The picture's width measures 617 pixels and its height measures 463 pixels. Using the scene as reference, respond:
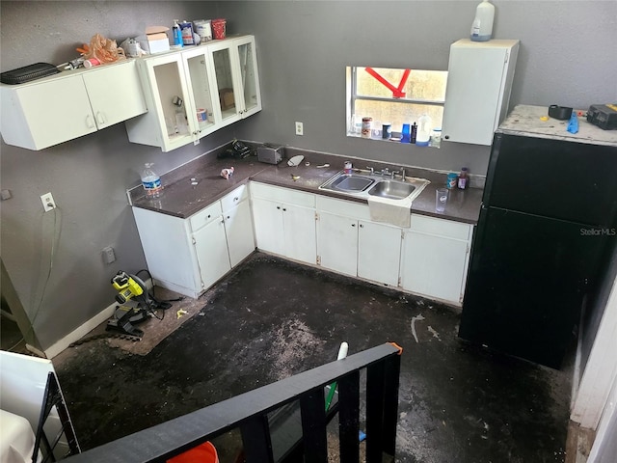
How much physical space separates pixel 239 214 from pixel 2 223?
1711 mm

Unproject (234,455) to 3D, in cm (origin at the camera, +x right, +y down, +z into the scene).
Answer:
(-40, 121, 239)

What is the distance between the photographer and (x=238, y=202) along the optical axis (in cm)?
378

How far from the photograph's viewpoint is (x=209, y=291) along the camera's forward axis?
3.66 metres

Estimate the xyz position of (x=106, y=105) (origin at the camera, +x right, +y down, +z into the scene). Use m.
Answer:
(-1.26, -0.78, 2.76)

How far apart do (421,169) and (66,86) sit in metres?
2.53

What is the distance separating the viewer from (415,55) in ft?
10.5

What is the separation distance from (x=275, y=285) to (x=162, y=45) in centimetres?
200

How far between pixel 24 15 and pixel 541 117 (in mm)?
3013

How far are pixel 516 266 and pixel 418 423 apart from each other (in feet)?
3.53

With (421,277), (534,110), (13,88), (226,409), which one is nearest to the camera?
(226,409)

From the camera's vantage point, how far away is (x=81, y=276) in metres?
3.16

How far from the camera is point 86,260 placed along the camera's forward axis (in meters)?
3.17

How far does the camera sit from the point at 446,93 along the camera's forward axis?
2928mm

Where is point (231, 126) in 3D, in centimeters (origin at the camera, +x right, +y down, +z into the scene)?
(-74, -101, 427)

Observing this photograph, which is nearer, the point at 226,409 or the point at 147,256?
the point at 226,409

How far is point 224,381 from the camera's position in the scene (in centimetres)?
284

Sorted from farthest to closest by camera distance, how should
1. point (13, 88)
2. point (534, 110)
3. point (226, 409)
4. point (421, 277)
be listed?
point (421, 277) > point (534, 110) > point (13, 88) > point (226, 409)

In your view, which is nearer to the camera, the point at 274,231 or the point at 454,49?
the point at 454,49

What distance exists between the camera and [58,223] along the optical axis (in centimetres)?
292

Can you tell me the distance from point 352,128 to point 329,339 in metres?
1.76

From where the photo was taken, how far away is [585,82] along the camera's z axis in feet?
9.07

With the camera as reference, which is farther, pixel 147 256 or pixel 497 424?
pixel 147 256
